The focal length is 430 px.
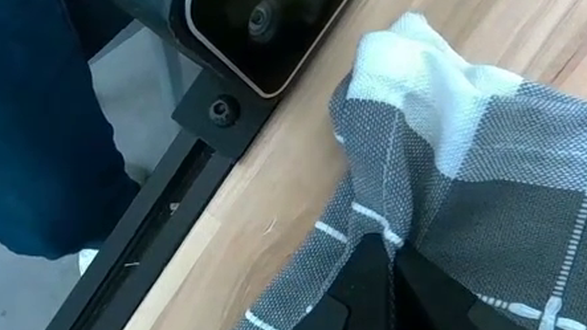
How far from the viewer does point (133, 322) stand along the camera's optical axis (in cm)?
12.2

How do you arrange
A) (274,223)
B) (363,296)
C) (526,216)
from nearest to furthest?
(363,296)
(526,216)
(274,223)

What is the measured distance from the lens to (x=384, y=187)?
0.328ft

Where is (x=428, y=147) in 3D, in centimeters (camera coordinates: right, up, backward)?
(3.3, 0.4, -10.1)

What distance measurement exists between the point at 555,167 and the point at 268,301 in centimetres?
7.7

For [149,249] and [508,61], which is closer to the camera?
[508,61]

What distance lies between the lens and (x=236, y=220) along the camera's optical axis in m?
0.118

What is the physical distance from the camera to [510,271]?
0.306ft

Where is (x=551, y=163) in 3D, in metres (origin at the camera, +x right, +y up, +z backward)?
(0.060, 0.000, -0.093)

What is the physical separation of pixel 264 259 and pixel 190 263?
2.1cm

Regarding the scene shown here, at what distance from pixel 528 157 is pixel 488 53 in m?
0.029

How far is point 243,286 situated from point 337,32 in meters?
0.072

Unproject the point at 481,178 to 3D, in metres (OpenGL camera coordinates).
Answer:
(0.045, -0.003, -0.098)

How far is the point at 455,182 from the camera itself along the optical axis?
0.100 meters

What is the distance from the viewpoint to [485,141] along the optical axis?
3.88 inches

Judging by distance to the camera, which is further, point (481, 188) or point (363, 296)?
point (481, 188)

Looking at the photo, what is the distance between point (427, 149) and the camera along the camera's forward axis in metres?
0.101

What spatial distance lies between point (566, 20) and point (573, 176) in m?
0.041

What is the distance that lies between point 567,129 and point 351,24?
0.200ft

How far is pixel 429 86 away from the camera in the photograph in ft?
0.333

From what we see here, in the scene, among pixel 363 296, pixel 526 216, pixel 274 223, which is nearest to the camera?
pixel 363 296

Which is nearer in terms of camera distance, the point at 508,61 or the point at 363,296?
the point at 363,296

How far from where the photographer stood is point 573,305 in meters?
0.088
